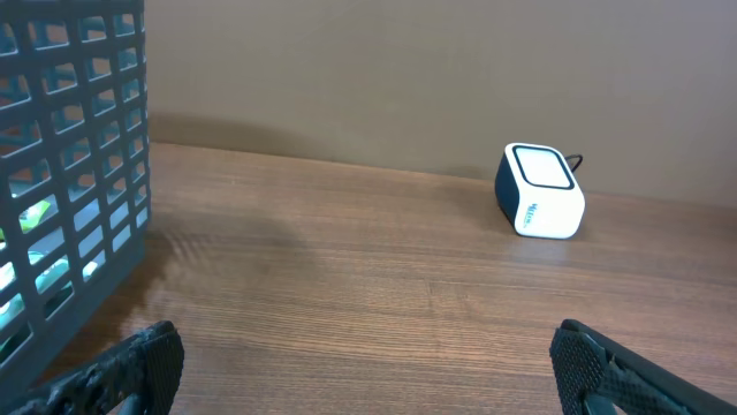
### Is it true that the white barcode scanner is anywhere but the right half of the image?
no

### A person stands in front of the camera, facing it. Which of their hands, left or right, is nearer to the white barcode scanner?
left

